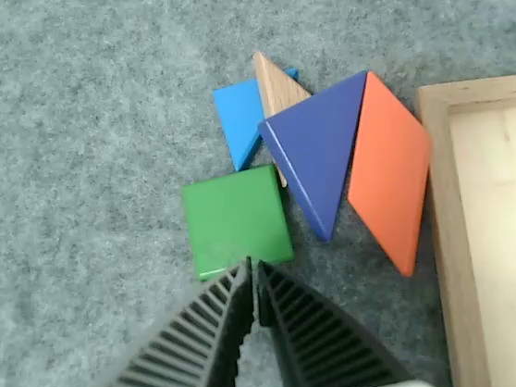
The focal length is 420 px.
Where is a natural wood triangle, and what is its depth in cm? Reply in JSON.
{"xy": [277, 87], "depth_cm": 14.8}
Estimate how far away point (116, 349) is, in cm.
15.3
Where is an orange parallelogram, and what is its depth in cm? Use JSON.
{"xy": [389, 181], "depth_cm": 14.4}
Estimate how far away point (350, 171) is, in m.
0.153
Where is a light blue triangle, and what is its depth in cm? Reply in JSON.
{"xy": [238, 118], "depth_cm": 15.7}
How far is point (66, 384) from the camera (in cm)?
15.2
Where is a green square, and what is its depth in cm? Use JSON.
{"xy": [236, 220], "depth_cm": 14.1}
